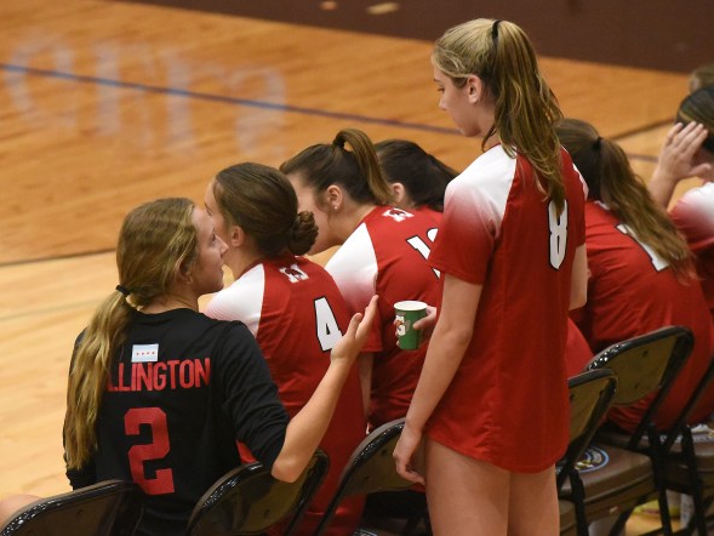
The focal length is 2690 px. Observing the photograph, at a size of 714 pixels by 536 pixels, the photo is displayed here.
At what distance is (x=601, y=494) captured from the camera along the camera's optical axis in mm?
7375

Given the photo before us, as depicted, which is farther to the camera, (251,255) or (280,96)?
(280,96)

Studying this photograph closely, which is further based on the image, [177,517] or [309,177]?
[309,177]

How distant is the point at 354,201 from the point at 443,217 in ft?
6.70

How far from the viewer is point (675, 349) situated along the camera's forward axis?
733 centimetres

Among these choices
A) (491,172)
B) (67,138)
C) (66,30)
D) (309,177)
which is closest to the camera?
(491,172)

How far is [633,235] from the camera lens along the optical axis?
25.9 ft

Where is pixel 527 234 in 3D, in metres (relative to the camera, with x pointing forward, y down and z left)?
(5.49, -0.07, -0.35)

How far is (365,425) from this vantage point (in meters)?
6.73

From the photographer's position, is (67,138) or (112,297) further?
(67,138)

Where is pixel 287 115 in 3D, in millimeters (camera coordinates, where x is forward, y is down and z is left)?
(19750, -1117, 507)

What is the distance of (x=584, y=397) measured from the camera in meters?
6.64

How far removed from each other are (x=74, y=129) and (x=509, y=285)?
13.9 m

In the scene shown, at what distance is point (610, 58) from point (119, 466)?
1684 centimetres

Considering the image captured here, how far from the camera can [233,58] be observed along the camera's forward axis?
75.1ft

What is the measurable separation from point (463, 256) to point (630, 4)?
1703 centimetres

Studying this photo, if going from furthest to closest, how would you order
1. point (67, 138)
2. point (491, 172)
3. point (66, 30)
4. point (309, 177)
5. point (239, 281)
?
point (66, 30) → point (67, 138) → point (309, 177) → point (239, 281) → point (491, 172)

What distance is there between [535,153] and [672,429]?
7.91 ft

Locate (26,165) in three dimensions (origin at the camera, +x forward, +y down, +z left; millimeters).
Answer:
(17655, -673, 2173)

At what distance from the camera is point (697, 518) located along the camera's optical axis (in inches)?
306

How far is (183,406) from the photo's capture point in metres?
5.63

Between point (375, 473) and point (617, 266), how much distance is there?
1824 millimetres

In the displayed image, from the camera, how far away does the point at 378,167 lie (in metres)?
7.61
